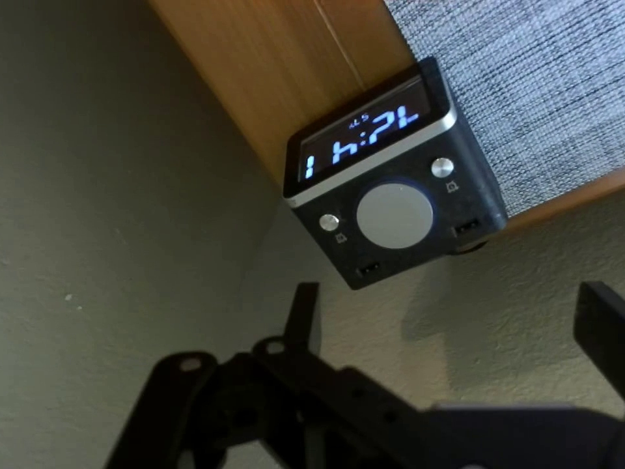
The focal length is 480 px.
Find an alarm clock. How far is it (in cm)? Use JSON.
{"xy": [338, 198], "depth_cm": 24.8}
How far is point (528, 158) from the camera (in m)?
0.290
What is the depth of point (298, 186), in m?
0.253
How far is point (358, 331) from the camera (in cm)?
43.8
